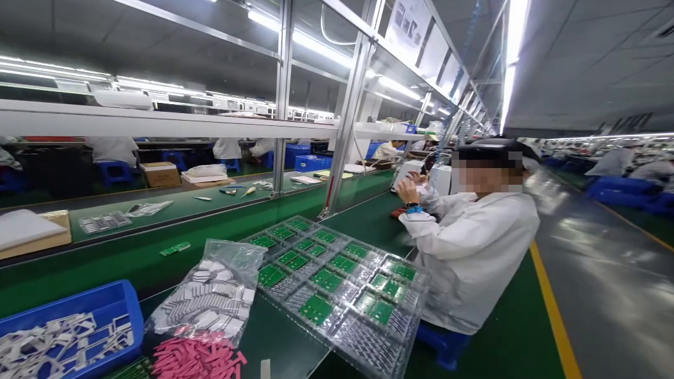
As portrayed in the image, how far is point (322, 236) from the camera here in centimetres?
72.3

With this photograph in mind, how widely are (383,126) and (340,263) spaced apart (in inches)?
34.36

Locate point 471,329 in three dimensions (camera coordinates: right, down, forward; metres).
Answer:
(0.549, 0.775, 0.907)

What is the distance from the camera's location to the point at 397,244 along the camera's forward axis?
0.979 meters

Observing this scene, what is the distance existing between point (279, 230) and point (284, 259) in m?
0.172

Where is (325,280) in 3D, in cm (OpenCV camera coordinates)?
(-3.1, 32.3, 51.9)

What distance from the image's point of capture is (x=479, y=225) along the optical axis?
0.695 meters

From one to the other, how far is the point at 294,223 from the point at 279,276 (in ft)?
0.988

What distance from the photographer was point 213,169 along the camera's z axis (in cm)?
209.7

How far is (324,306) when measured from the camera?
0.443 meters

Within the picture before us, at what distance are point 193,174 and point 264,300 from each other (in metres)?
2.230

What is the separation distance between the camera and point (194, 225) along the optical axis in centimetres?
66.7

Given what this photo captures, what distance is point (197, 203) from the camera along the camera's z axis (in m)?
0.887

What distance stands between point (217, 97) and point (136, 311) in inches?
205.06

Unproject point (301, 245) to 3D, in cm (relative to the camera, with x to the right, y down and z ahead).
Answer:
(-11.8, 24.7, 63.9)

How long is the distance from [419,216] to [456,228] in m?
0.114

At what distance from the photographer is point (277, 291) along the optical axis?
0.451 m

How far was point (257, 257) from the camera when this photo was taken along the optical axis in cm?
49.0
